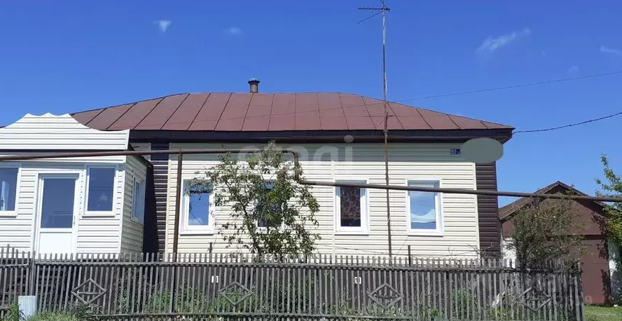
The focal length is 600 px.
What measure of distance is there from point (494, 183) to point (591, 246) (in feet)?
20.2

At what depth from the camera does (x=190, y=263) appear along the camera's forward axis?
13447 mm

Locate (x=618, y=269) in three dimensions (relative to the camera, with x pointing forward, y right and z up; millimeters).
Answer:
(21593, 10808, -3832)

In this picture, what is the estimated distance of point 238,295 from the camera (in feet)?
43.5

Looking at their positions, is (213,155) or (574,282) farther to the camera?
(213,155)

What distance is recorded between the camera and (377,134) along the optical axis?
17.8m

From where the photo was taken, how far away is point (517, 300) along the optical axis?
1312 cm

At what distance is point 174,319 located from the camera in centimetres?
1311

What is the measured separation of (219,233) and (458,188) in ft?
24.3

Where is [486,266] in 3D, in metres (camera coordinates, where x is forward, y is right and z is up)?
(13.42, 3.86, -2.33)

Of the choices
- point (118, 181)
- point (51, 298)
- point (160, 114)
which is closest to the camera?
point (51, 298)

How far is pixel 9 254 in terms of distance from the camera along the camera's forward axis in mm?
14615

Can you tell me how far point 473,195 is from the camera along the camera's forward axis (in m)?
17.7

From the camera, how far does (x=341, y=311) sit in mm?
13227

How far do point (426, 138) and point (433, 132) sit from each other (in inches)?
10.3

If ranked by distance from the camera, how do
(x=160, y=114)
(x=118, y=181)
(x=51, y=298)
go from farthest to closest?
(x=160, y=114) → (x=118, y=181) → (x=51, y=298)

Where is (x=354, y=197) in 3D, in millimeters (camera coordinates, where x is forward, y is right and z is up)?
(18237, 1294, -1106)

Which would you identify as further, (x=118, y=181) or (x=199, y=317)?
(x=118, y=181)

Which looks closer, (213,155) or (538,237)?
(538,237)

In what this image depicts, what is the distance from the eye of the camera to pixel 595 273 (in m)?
21.5

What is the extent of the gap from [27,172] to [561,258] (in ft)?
43.6

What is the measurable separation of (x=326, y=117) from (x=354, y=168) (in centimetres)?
199

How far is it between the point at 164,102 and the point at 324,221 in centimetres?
741
